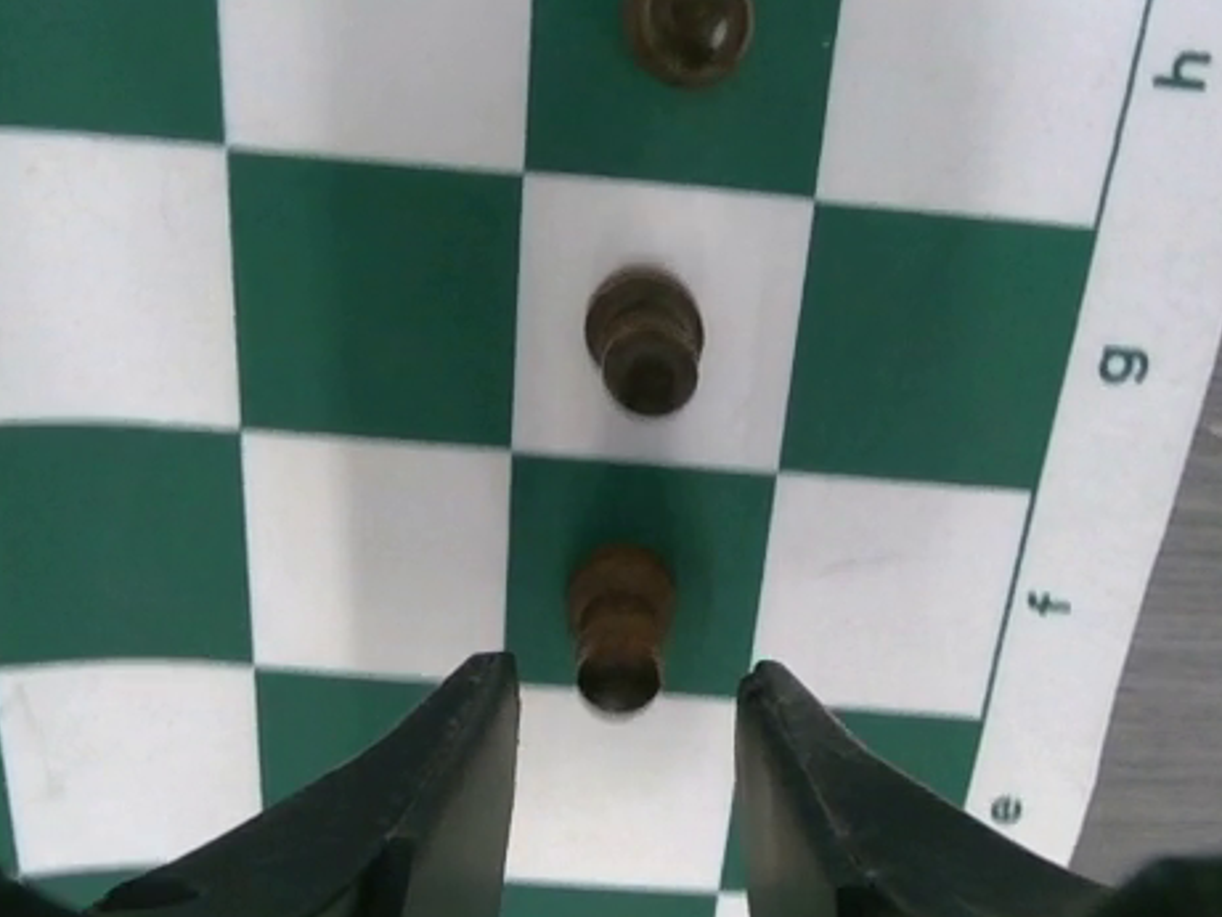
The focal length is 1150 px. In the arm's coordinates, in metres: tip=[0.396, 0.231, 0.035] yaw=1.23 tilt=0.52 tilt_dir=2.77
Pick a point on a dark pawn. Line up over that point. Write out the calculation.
Dark pawn: pixel (621, 626)
Where the gripper would land: (617, 680)
Gap right in the image ≈ 0.001 m
Gap up in the image ≈ 0.007 m
Image right, in the arm's axes = (cos(yaw), sin(yaw)) = (cos(1.23), sin(1.23)) = (0.334, 0.942)
Image up, in the arm's axes = (-sin(yaw), cos(yaw)) = (-0.942, 0.334)
Move = gap right × image right + gap up × image up = 0.001 × (0.334, 0.942) + 0.007 × (-0.942, 0.334) = (-0.006, 0.003) m
Goal = tip + move = (0.396, 0.231) + (-0.006, 0.003) = (0.390, 0.234) m
Distance to move = √((-0.006)² + 0.003²) = 0.007 m
Lined up already (within 0.02 m)? 0.007 < 0.02, so yes
